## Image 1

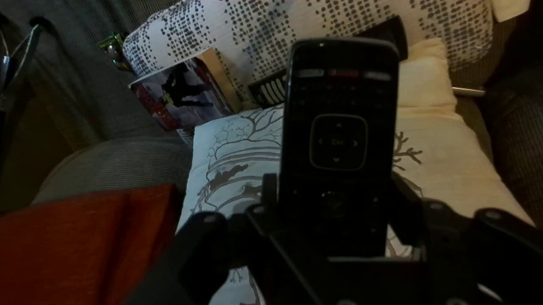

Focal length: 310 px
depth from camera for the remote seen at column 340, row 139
roughly 13.9 cm
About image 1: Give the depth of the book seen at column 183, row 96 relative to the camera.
roughly 51.6 cm
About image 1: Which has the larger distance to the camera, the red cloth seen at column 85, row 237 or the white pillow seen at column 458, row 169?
the red cloth
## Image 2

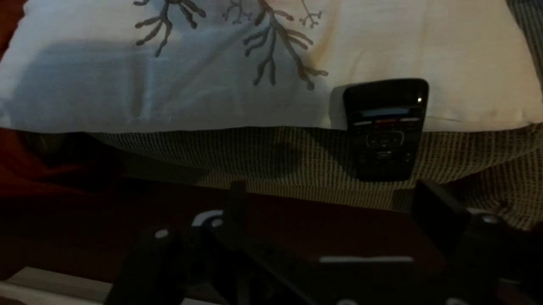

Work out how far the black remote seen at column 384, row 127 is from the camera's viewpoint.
roughly 22.4 cm
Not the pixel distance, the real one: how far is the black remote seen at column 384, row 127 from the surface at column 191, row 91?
roughly 14.1 cm
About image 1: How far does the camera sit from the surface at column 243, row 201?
roughly 36.7 cm
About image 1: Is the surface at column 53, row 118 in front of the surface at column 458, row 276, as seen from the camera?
no
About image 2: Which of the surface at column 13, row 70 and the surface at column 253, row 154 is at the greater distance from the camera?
the surface at column 253, row 154
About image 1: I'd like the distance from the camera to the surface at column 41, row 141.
roughly 88.9 cm
